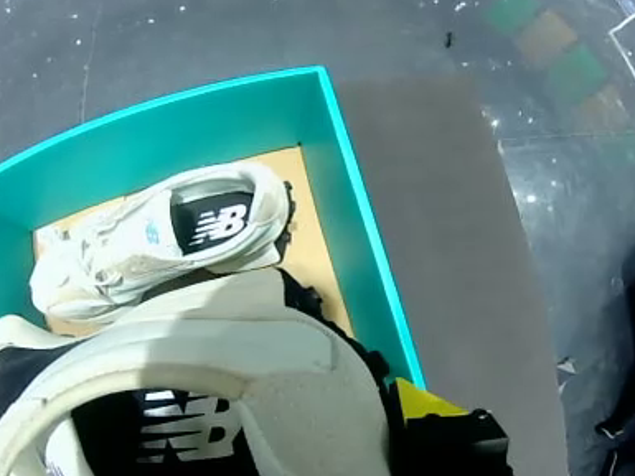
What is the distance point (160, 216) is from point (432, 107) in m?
0.383

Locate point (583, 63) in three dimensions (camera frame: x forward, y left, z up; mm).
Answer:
(1645, -1735, 1247)

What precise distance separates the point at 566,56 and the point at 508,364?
2.243m

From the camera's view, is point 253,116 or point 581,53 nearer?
point 253,116

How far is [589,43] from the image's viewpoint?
5.667 ft

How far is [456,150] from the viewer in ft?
1.454

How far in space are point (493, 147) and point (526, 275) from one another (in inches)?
7.71

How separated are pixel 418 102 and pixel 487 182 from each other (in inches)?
5.82

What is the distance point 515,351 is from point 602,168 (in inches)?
72.42

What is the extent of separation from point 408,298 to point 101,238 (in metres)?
0.328

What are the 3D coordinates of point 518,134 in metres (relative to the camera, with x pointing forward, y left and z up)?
(1.390, -0.920, 0.505)

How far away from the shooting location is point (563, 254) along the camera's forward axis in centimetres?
133.1

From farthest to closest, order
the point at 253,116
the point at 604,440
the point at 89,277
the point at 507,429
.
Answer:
the point at 604,440 → the point at 507,429 → the point at 253,116 → the point at 89,277

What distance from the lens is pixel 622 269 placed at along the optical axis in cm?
140.7

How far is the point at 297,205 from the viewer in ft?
1.263

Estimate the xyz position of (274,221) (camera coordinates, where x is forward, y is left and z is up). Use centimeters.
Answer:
(28.4, 3.5, 1.4)

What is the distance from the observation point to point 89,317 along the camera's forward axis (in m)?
0.289

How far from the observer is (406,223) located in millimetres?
411

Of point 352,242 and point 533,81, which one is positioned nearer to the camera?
point 352,242

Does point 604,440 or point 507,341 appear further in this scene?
point 604,440

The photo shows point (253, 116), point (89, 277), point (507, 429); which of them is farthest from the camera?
point (507, 429)

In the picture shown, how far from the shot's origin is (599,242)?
139.6 centimetres

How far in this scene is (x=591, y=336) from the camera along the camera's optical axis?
1.289 metres
